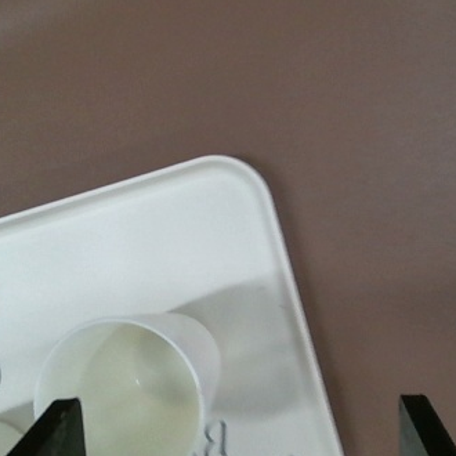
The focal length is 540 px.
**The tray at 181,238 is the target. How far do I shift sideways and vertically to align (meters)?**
0.04 m left and 0.03 m up

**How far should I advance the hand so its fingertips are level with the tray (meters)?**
0.15 m

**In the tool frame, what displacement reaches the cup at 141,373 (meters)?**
0.06 m left, 0.05 m down and 0.13 m forward

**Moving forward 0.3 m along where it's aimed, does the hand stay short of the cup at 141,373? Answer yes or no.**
no

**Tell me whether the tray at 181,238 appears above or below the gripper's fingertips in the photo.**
above

